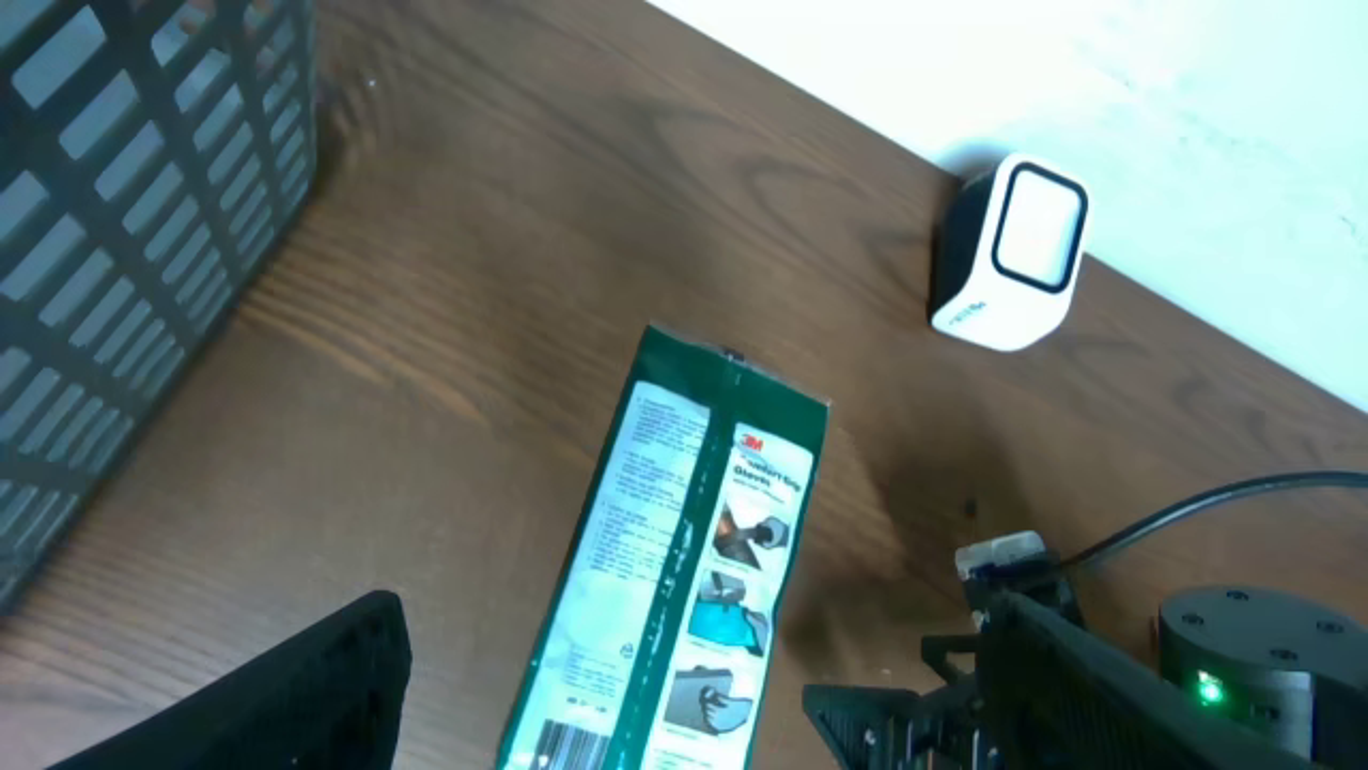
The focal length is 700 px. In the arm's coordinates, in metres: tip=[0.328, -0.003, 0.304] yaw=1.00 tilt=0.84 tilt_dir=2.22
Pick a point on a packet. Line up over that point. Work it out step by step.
Packet: pixel (644, 681)
Where the gripper would land: (476, 615)
Offset right in the image ≈ 0.091 m
Offset up in the image ≈ -0.033 m
Image right, in the arm's axes = (cos(yaw), sin(yaw)) = (cos(1.00), sin(1.00)) = (0.540, 0.841)
Image up, in the arm's axes = (-sin(yaw), cos(yaw)) = (-0.841, 0.540)
Move = offset right × image right + offset up × image up = 0.091 × (0.540, 0.841) + (-0.033) × (-0.841, 0.540) = (0.077, 0.059) m
Target = tip + move = (0.328, -0.003) + (0.077, 0.059) = (0.405, 0.056) m
Length of the move = √(0.077² + 0.059²) = 0.097 m
Lined up already (within 0.02 m)? 0.097 ≥ 0.02, so no
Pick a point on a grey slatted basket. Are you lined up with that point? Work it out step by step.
Grey slatted basket: pixel (159, 146)
Where the gripper would land: (476, 615)
Offset right in the image ≈ -0.124 m
Offset up in the image ≈ 0.136 m
Image right, in the arm's axes = (cos(yaw), sin(yaw)) = (cos(1.00), sin(1.00)) = (0.540, 0.841)
Image up, in the arm's axes = (-sin(yaw), cos(yaw)) = (-0.841, 0.540)
Move = offset right × image right + offset up × image up = -0.124 × (0.540, 0.841) + 0.136 × (-0.841, 0.540) = (-0.181, -0.031) m
Target = tip + move = (0.328, -0.003) + (-0.181, -0.031) = (0.147, -0.034) m
Length of the move = √((-0.181)² + (-0.031)²) = 0.184 m
Lined up (within 0.02 m)? 0.184 ≥ 0.02, so no
